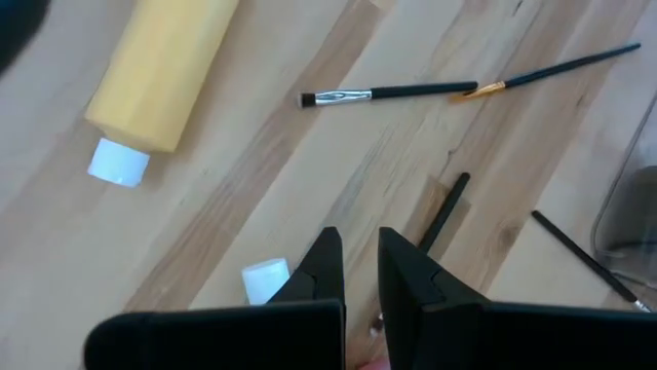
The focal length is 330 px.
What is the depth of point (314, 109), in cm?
23.7
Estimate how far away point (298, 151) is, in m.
0.234
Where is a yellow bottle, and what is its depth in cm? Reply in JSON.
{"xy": [145, 98], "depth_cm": 18.2}
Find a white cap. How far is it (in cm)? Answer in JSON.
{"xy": [119, 163], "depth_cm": 18.5}
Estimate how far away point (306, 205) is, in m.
0.233
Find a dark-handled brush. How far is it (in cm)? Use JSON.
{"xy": [336, 97], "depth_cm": 23.7}
